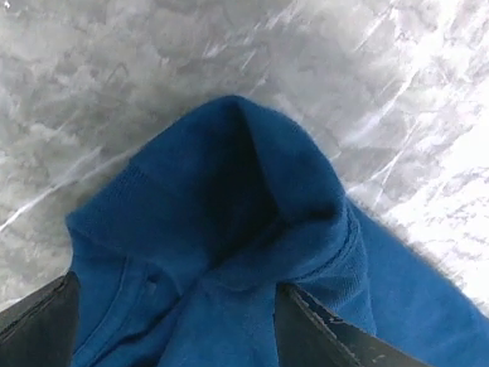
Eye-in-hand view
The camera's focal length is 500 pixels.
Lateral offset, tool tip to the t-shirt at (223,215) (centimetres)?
right 1.5 centimeters
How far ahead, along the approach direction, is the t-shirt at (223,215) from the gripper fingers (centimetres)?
2.9 centimeters
